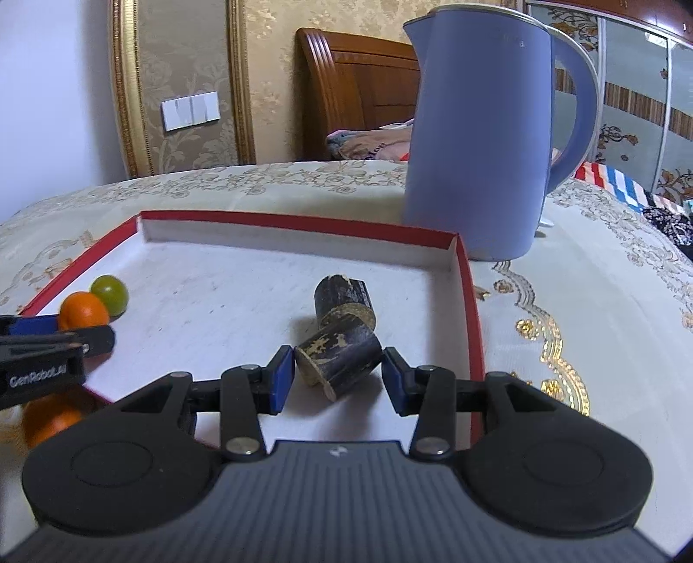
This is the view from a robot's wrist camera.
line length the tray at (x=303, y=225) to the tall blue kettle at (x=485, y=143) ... 17.0 centimeters
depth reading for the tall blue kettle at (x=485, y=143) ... 23.4 centimeters
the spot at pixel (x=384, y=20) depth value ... 111.3 centimeters
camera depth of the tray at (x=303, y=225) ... 26.6 centimeters
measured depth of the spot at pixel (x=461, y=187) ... 26.1 centimeters
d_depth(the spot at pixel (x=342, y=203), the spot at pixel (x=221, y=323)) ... 16.8 centimeters
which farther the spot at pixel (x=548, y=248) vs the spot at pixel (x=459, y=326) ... the spot at pixel (x=548, y=248)
